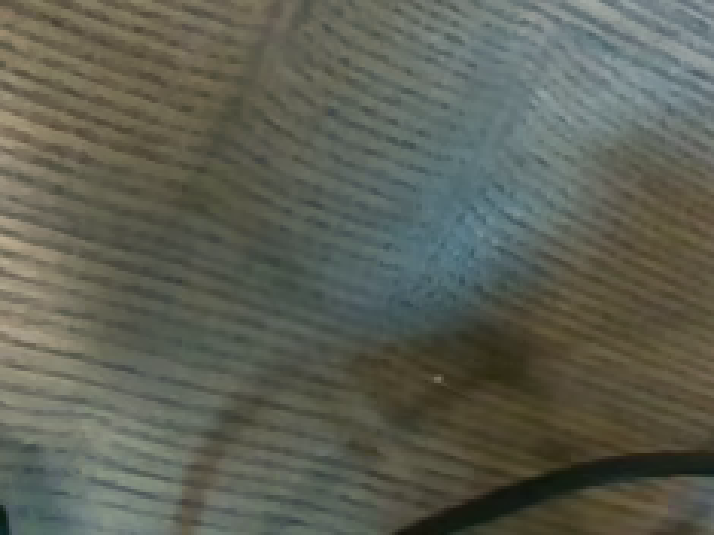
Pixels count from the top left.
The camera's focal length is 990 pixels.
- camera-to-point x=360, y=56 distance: 0.125 m.
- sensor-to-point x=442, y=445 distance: 0.158 m.
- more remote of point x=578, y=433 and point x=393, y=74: Point x=578, y=433.
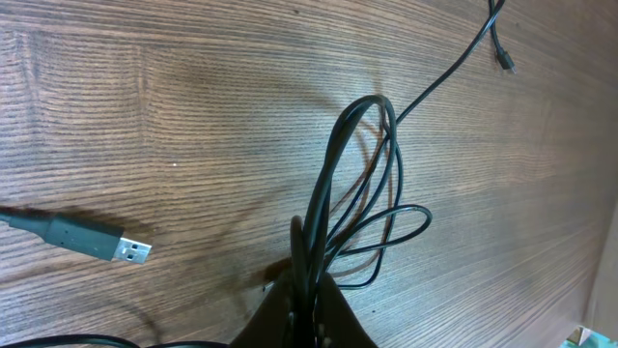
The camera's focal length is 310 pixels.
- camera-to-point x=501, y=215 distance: 0.363 m.
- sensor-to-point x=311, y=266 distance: 0.087 m.
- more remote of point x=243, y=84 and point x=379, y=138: Point x=379, y=138.
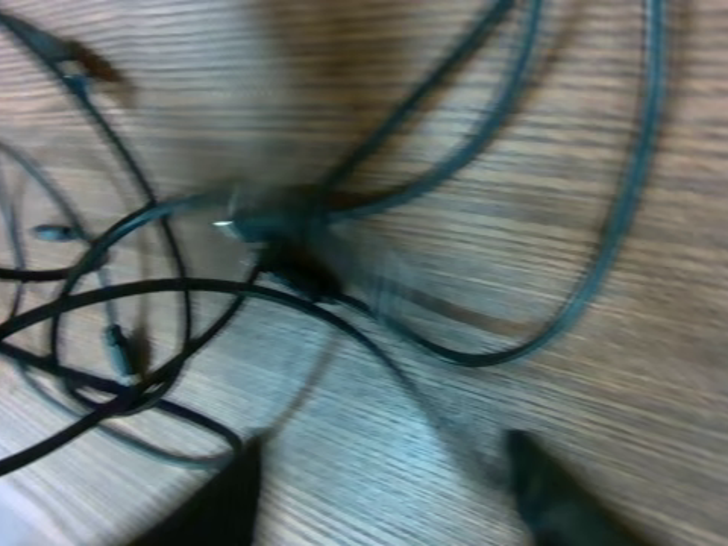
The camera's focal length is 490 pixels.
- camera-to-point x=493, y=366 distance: 0.128 m.
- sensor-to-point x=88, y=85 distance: 0.194 m.
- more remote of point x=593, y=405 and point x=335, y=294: Point x=335, y=294.
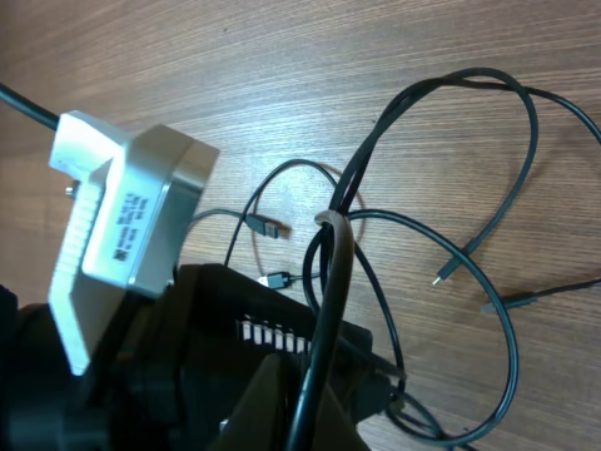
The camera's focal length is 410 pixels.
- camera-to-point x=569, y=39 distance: 0.250 m.
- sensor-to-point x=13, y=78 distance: 0.619 m.
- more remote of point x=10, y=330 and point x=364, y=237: Point x=364, y=237.
